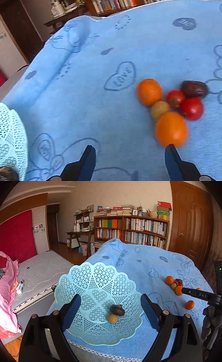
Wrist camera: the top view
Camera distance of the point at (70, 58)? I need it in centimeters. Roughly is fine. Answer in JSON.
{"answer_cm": 44}
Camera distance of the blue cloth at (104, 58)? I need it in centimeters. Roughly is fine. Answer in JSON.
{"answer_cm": 37}
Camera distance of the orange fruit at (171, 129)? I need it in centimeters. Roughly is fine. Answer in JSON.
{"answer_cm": 16}
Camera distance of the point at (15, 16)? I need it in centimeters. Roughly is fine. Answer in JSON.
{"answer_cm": 447}
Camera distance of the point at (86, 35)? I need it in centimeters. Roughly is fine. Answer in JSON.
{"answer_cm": 51}
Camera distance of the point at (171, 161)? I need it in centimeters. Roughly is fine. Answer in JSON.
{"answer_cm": 9}
